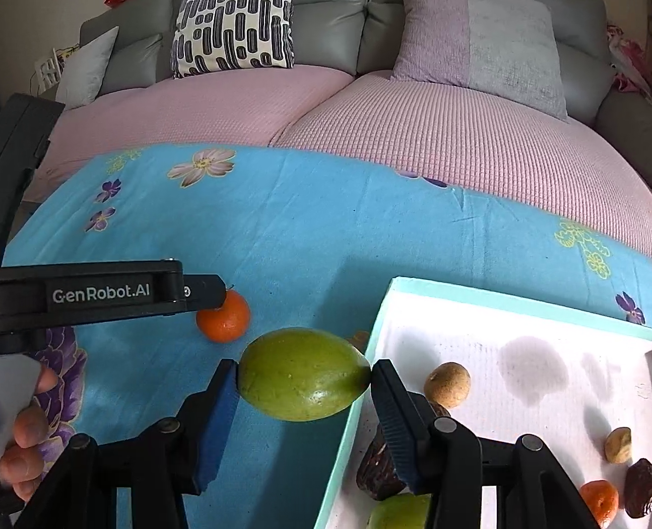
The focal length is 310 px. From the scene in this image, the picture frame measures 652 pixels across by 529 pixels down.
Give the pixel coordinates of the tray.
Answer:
(531, 304)

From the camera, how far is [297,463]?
14.0 centimetres

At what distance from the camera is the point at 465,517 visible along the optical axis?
0.139 ft

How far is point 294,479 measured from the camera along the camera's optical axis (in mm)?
134

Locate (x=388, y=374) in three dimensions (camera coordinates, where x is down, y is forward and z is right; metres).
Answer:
(0.039, 0.103, 0.023)

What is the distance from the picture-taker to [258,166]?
1.068 feet

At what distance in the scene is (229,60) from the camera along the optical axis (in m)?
0.665

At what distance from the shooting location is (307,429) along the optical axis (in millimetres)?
154

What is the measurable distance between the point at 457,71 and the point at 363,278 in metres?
0.564

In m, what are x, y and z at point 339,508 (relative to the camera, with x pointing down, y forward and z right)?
(0.123, 0.122, 0.009)

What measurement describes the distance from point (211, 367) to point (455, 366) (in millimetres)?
148

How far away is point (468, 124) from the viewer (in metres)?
0.399

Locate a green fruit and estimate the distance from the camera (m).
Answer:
(302, 374), 0.103 m

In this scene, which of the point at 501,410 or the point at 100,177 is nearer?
the point at 501,410

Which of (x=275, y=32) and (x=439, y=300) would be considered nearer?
(x=439, y=300)

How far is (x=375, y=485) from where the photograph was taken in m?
0.116

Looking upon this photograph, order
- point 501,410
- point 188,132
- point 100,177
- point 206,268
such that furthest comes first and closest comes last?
point 188,132, point 100,177, point 206,268, point 501,410

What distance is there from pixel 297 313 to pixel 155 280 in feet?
0.341

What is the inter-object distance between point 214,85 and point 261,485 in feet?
2.445
